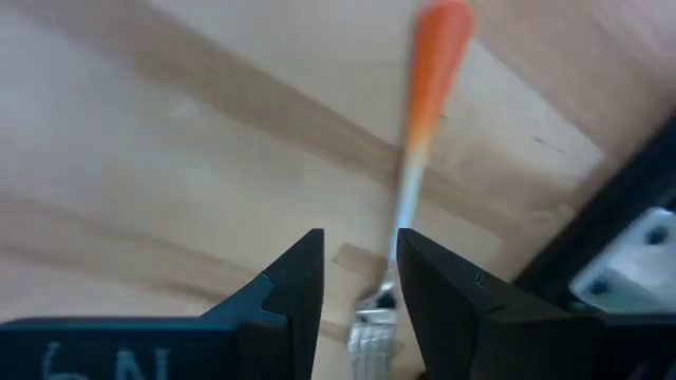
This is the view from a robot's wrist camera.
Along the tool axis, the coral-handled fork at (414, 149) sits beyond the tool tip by 3.2 cm.
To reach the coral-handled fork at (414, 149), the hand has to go right.
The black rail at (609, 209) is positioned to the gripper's right.
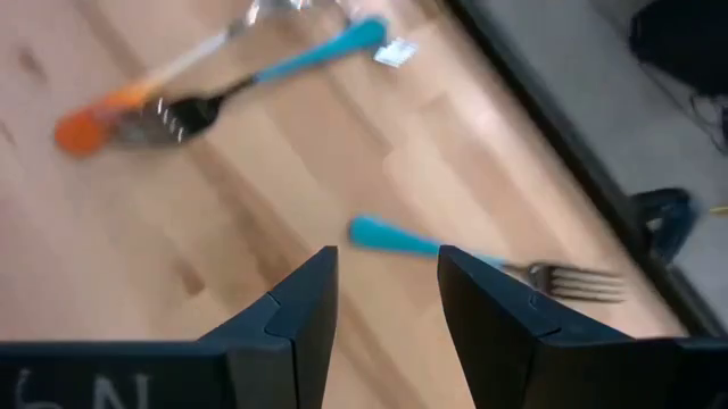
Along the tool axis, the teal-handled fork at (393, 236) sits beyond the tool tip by 12.1 cm.
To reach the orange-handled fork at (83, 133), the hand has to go left.
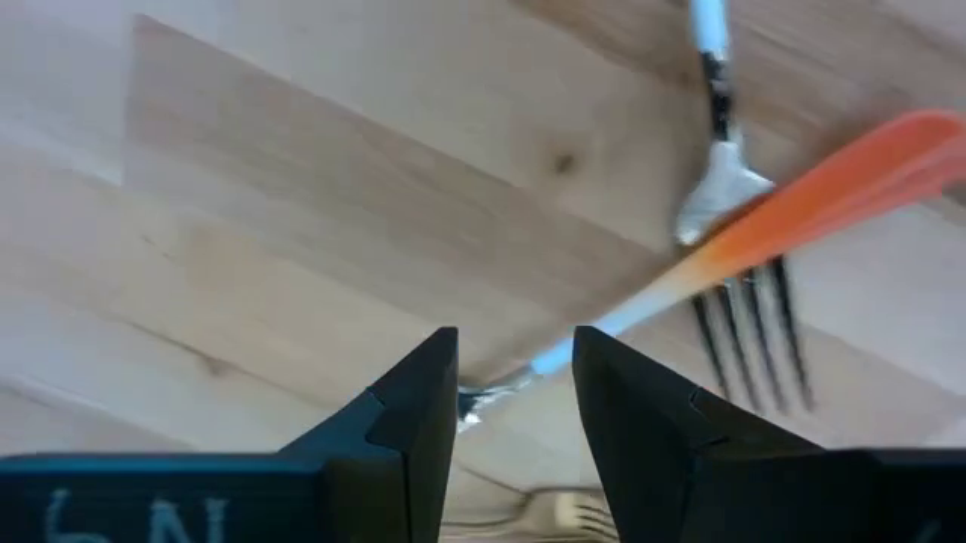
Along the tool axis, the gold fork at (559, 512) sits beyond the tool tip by 3.2 cm.
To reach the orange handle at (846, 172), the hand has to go right.
